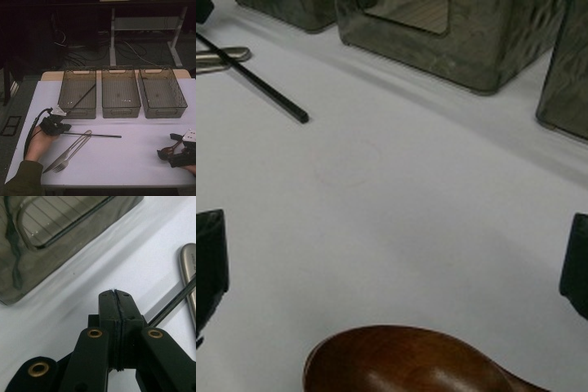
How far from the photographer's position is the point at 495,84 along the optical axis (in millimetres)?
231

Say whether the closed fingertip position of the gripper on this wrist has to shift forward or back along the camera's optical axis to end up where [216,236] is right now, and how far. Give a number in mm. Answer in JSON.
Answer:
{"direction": "back", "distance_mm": 39}

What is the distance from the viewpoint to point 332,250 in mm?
163

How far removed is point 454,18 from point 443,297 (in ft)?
0.542

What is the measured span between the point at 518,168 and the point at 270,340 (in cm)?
14.4

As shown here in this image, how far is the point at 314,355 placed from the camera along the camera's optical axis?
117 mm

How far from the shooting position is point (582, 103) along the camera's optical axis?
0.192 metres

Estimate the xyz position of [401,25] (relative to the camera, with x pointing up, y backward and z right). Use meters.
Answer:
(0.119, -0.248, 0.006)

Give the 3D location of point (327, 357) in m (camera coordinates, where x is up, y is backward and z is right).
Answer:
(-0.054, -0.117, -0.022)

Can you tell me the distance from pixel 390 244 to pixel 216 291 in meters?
0.097

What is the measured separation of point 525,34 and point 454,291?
0.169 m

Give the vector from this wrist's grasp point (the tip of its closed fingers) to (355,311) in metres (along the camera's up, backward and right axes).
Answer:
(-0.040, -0.031, -0.013)

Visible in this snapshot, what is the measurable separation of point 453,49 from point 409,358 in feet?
0.618

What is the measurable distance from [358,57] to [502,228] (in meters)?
0.186

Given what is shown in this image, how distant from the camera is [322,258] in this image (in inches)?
6.34

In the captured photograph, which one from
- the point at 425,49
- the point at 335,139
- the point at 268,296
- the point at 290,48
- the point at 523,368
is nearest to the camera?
the point at 523,368

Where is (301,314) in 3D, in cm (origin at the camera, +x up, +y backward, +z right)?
(-4.9, -14.4, -3.8)

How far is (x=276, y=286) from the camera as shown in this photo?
15.3cm

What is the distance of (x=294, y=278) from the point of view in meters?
0.155

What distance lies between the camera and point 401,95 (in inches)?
9.52

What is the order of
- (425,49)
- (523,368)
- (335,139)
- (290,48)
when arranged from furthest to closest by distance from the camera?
(290,48), (425,49), (335,139), (523,368)

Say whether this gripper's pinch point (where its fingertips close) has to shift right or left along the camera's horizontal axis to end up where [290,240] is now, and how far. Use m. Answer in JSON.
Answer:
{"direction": "left", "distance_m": 0.047}

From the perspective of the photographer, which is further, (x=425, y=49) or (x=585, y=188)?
(x=425, y=49)

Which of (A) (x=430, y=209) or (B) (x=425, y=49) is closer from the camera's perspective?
(A) (x=430, y=209)

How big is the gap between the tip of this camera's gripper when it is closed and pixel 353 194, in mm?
75

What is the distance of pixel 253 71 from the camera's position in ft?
0.932

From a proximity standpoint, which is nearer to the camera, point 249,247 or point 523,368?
point 523,368
